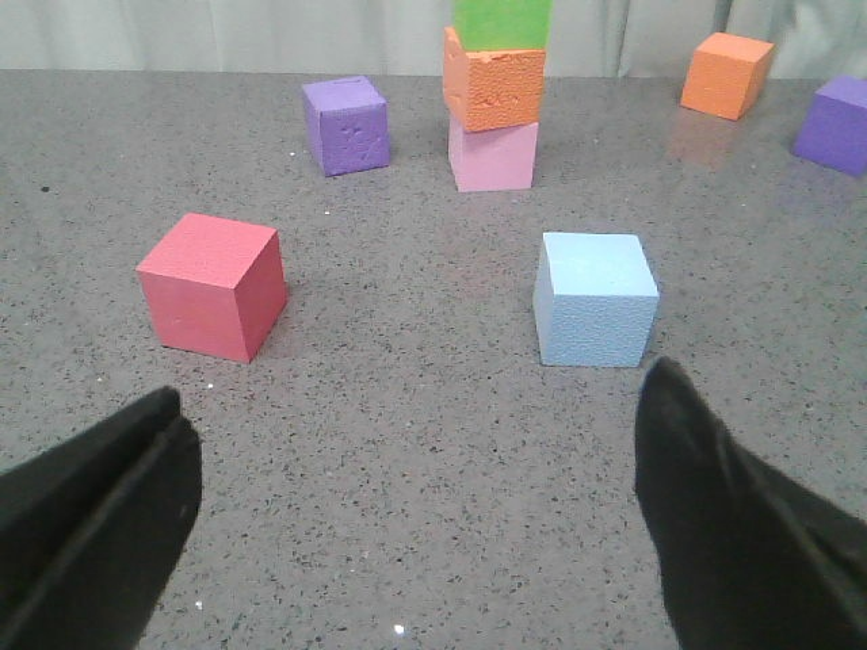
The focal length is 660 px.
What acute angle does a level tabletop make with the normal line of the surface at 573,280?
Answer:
89°.
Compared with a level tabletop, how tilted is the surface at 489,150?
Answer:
88°.
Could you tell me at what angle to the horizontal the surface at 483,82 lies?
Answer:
87°.
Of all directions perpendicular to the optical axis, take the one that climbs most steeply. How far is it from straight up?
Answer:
43°.
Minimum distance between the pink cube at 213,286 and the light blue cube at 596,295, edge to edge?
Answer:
16.0 centimeters.
